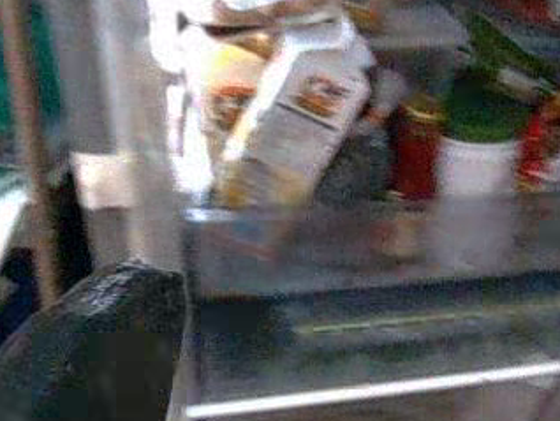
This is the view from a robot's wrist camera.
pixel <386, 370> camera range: 61 cm.
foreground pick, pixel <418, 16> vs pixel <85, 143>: Pixel <85, 143>.
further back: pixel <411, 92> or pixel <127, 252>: Pixel <411, 92>.
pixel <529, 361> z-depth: 61 cm.
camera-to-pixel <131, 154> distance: 43 cm.
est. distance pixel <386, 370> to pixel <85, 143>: 33 cm.
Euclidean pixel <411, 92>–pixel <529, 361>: 26 cm.
